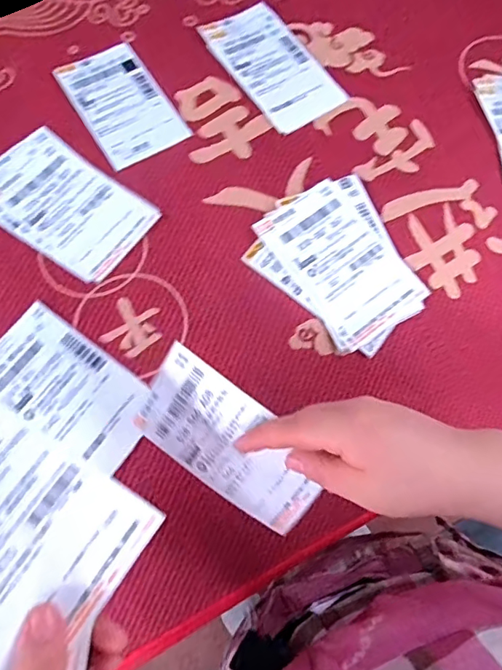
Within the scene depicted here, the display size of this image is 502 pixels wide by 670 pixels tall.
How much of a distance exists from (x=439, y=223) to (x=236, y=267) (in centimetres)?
17.8

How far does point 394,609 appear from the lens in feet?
0.871

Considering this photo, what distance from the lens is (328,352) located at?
1.259 feet

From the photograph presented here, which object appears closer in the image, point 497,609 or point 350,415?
point 497,609

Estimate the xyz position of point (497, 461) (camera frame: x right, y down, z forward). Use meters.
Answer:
(0.138, 0.071, 0.273)

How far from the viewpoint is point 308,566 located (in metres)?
0.435

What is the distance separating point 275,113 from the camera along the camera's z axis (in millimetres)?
447

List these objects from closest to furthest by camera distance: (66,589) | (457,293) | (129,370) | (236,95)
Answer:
(66,589)
(129,370)
(457,293)
(236,95)

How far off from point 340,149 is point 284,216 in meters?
0.092

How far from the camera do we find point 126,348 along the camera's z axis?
0.370 meters

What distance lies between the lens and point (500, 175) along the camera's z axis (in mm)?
431

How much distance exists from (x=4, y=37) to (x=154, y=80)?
15.2 centimetres

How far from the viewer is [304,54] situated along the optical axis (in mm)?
469

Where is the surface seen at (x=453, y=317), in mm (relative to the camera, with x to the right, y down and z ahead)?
(168, -14, 405)

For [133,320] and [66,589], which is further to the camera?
[133,320]

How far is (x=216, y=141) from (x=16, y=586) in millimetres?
364

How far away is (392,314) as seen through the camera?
1.279 feet

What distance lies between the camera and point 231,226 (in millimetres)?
406

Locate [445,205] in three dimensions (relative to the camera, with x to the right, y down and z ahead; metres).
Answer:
(0.167, -0.112, 0.420)

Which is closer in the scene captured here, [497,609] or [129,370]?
[497,609]

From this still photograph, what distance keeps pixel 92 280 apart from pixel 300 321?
16.8 cm

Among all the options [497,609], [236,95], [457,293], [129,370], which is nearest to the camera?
[497,609]

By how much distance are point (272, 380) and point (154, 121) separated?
0.852 ft
